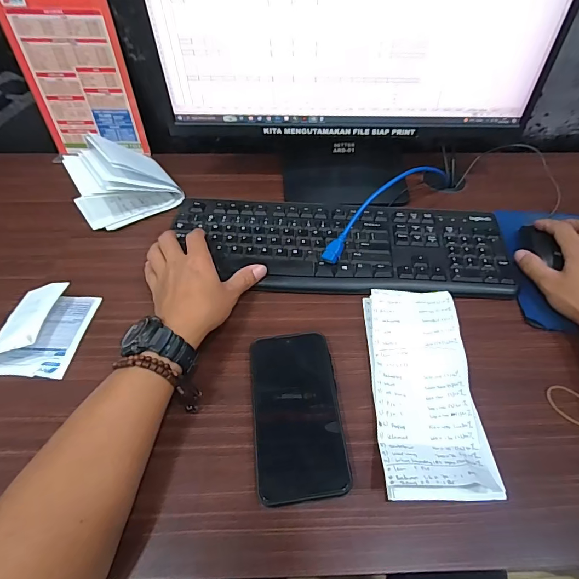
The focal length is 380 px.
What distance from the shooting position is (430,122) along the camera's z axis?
0.535 m

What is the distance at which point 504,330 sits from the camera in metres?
0.413

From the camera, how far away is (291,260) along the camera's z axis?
1.536ft

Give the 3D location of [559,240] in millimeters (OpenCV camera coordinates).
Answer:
(318, -57, 427)

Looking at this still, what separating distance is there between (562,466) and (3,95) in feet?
2.952

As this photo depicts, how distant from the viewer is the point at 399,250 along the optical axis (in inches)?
18.58

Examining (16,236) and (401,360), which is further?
(16,236)

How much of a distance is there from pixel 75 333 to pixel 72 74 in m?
0.411

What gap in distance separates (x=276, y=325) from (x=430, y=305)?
175 millimetres

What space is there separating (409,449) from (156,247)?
0.342 metres

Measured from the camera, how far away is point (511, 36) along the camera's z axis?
17.98 inches

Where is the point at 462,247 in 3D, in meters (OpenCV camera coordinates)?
(0.221, -0.053, 0.470)

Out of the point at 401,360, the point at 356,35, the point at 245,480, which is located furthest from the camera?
the point at 356,35

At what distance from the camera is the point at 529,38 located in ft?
1.497

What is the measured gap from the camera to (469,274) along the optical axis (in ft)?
1.451

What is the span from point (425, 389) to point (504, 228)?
0.917ft

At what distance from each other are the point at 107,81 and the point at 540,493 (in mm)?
753

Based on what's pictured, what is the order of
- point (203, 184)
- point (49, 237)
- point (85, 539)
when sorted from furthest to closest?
point (203, 184) > point (49, 237) > point (85, 539)

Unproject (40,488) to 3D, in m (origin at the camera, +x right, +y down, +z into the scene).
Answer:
(-0.166, 0.134, 0.253)

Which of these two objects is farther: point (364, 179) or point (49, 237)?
point (364, 179)

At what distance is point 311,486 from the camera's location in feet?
1.006

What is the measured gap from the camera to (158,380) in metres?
0.322
